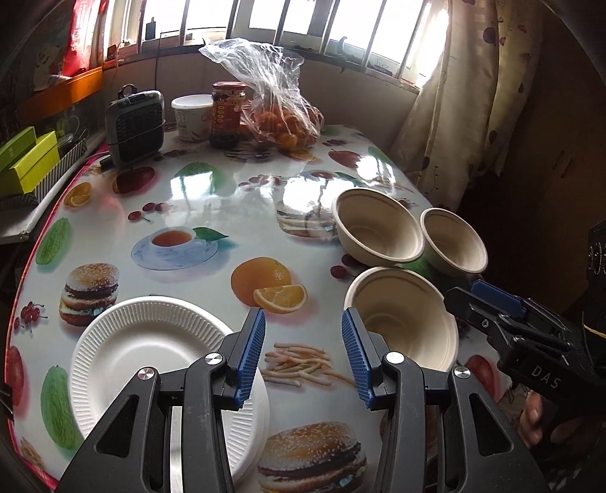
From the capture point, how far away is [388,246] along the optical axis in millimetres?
312

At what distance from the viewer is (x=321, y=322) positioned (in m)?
0.23

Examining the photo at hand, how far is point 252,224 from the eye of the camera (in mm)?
295

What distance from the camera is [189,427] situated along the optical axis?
0.146 feet

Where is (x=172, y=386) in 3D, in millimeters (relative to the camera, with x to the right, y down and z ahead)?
(-45, 46, 63)

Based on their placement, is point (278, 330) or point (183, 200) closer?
point (278, 330)

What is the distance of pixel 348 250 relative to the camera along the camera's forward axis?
27.3 centimetres

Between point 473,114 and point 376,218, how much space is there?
18.86 inches

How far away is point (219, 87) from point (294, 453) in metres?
0.52

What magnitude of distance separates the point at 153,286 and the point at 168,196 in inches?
6.06

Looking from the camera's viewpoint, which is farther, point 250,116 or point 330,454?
point 250,116

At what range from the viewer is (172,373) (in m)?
0.07

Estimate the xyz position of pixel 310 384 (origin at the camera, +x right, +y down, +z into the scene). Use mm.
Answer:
(8, 115, 184)

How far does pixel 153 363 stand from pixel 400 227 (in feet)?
1.09

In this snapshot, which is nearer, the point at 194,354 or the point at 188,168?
the point at 194,354

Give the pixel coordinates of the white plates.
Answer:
(151, 364)

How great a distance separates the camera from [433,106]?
1.786 ft

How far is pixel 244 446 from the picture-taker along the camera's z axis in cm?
12.0
